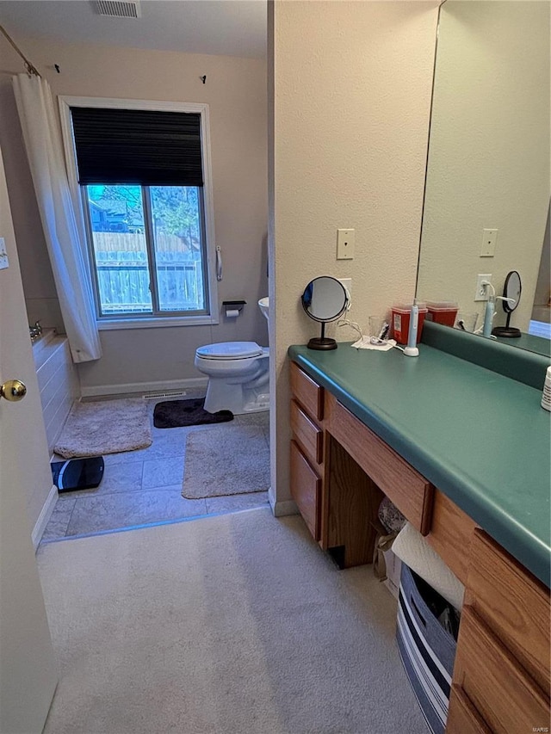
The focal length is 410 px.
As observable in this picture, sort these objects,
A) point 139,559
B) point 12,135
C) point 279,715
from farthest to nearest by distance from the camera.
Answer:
point 12,135
point 139,559
point 279,715

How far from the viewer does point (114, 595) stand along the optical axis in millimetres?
1533

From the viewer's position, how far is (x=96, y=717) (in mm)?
1141

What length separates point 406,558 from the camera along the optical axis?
1061mm

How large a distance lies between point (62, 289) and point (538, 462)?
3149mm

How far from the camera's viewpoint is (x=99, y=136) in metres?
3.03

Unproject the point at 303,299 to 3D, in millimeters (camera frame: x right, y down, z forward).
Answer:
(114, -276, 1670)

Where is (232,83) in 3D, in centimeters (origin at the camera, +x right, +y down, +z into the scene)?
(-33, -215, 311)

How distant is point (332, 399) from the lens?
1.39 m

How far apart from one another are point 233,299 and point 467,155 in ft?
7.55

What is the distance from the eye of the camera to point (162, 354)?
357 cm

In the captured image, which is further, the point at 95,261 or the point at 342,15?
the point at 95,261

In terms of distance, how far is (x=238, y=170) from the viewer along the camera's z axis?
330 centimetres

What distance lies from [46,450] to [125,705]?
1.27 m

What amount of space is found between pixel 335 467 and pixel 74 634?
1.05 metres

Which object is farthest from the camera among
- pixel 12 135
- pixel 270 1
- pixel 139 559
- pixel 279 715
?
pixel 12 135

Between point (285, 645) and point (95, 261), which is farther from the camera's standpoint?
point (95, 261)

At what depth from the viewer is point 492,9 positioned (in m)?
1.40

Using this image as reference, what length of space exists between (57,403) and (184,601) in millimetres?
1839

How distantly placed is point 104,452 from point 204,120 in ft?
8.34

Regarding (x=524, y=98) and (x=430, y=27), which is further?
(x=430, y=27)

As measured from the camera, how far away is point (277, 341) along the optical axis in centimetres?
173

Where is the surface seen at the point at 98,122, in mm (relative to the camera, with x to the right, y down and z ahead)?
(-1291, -1784, 2998)
